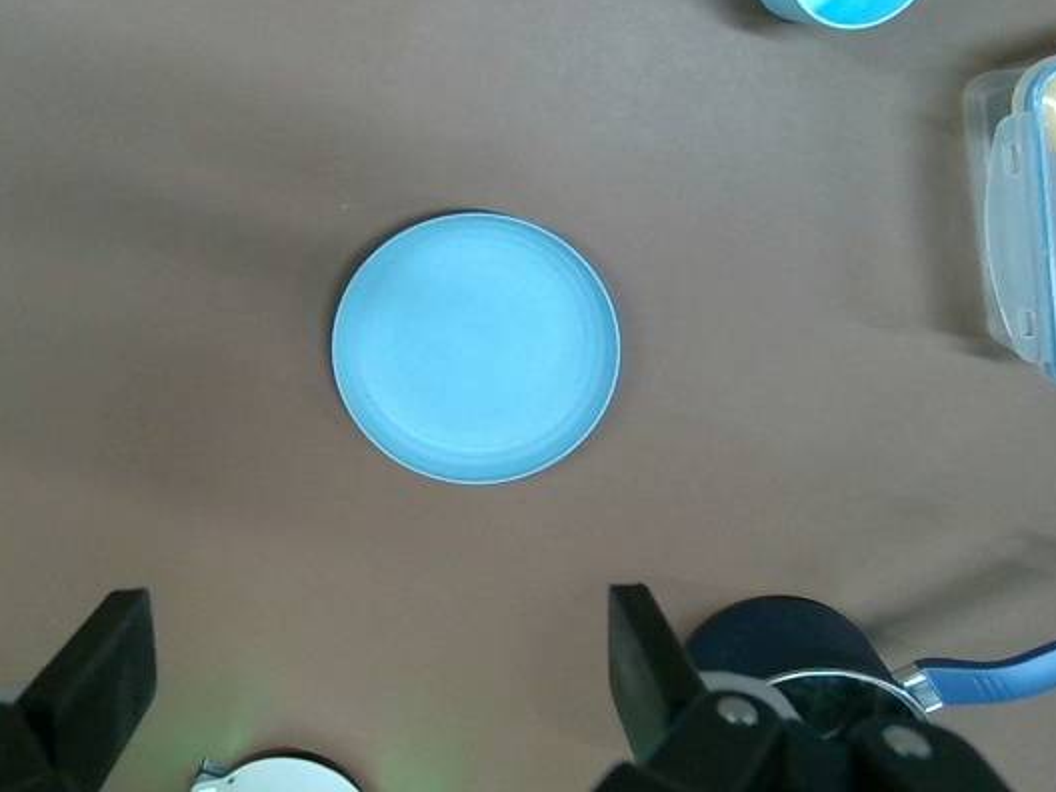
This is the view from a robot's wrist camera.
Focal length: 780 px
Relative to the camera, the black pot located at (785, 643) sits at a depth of 555 millimetres.
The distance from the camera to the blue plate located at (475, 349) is 554 millimetres.
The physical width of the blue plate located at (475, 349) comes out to 204 millimetres.
